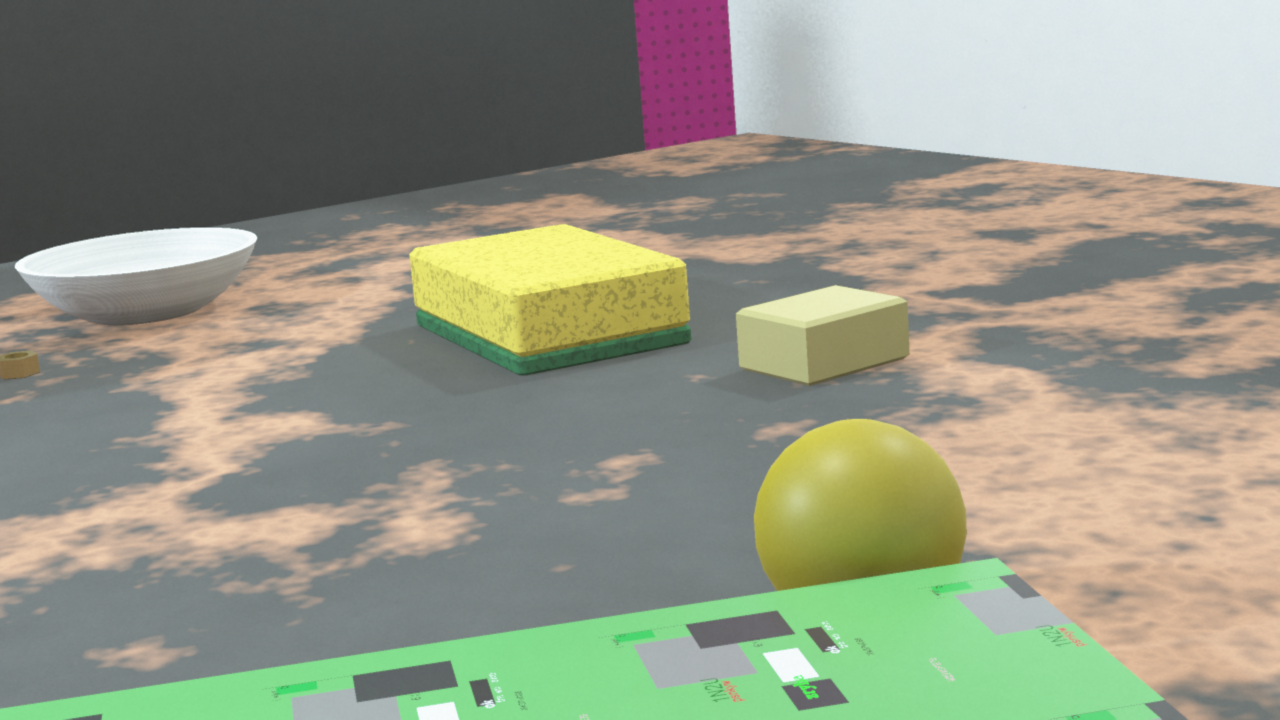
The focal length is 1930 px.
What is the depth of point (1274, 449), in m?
0.48
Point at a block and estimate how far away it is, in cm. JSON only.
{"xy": [822, 334], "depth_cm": 57.5}
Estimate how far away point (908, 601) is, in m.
0.35
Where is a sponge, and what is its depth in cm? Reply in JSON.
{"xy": [551, 297], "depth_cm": 61.4}
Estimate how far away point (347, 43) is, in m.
1.13
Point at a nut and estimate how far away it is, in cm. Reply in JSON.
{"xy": [19, 365], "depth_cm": 66.6}
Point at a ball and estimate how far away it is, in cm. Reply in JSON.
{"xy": [857, 507], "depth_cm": 37.0}
